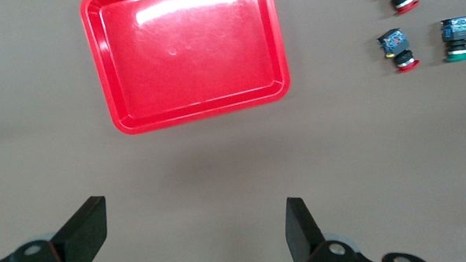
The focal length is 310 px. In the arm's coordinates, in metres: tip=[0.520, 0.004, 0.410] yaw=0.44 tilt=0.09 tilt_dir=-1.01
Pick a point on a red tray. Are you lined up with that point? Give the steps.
Red tray: at (186, 43)
Spot straight below the gripper: (208, 82)
Error right in the picture ≈ -0.038 m
Error up in the picture ≈ 0.071 m
Picture right, in the arm's axes = (cos(yaw), sin(yaw)) = (cos(0.44), sin(0.44)) = (0.905, 0.426)
Picture up, in the arm's axes = (-sin(yaw), cos(yaw)) = (-0.426, 0.905)
Move = error right × picture right + error up × picture up = -0.038 × (0.905, 0.426) + 0.071 × (-0.426, 0.905) = (-0.065, 0.048) m
Goal = tip + move = (0.520, 0.004) + (-0.065, 0.048) = (0.455, 0.052) m
Distance to move = √((-0.065)² + 0.048²) = 0.081 m
Lined up (within 0.02 m)? 0.081 ≥ 0.02, so no
